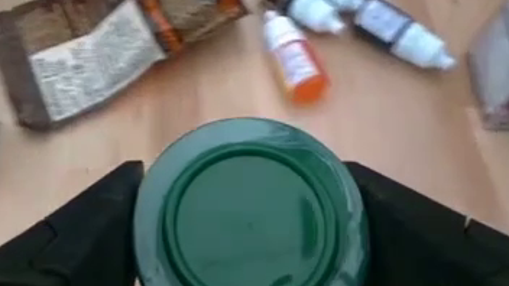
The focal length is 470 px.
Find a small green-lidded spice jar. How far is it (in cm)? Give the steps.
Position in the image: (252, 250)
Opposite edges: (135, 239), (366, 239)
Apparent size = 366 - 135 = 231 px
Actual size ≈ 4.0 cm
Depth = focal length * actual size / apparent size = 470 * 4.0 / 231 = 8.1 cm
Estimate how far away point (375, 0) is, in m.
0.221
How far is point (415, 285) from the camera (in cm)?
7.3
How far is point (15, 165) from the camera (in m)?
0.216
